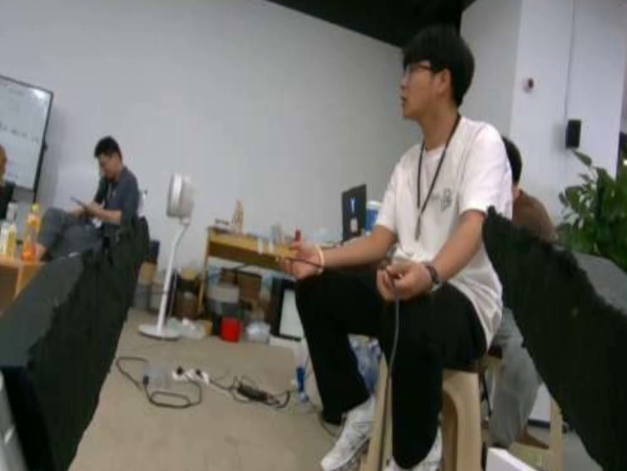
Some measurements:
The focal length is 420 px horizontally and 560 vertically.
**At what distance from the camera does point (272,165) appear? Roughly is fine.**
Around 5.3 m.

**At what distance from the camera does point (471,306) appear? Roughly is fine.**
Around 1.2 m.

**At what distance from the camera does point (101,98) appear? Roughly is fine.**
Around 4.8 m.

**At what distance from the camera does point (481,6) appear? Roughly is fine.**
Around 4.8 m.

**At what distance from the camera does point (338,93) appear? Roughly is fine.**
Around 5.5 m.

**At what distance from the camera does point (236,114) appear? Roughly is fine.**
Around 5.2 m.

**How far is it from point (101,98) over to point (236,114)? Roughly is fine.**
Around 1.6 m.

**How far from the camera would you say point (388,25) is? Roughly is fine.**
Around 5.7 m.

